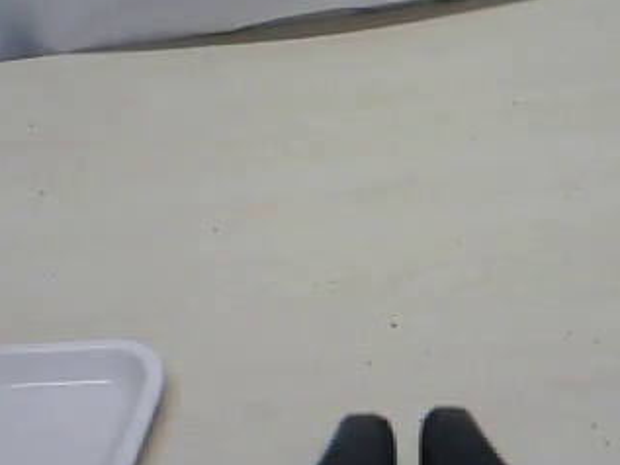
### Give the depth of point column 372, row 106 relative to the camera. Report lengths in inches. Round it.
22in

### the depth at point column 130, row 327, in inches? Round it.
17in

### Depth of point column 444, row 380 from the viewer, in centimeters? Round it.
37cm

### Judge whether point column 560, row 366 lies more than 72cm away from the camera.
no

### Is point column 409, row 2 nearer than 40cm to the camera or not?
no

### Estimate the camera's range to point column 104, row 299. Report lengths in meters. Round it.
0.46m

